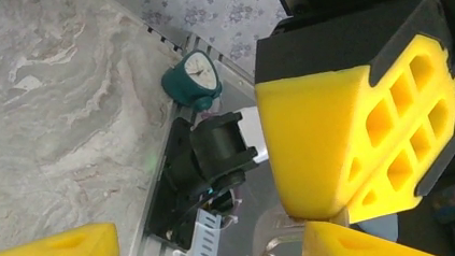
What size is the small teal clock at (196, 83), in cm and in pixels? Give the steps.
Actual span ≈ 7.8 cm
Edges: (178, 65), (212, 99)
Span in the image = √((212 − 178)² + (99 − 65)²) = 48 px
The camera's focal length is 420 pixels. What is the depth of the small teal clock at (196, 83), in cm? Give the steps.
Distance from the camera = focal length × actual span / span in the image = 420 × 7.8 / 48 = 68.2 cm
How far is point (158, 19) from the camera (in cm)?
82.0
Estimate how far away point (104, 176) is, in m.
0.539
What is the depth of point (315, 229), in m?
0.084
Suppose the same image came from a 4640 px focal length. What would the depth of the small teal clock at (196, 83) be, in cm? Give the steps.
Distance from the camera = focal length × actual span / span in the image = 4640 × 7.8 / 48 = 754.0 cm
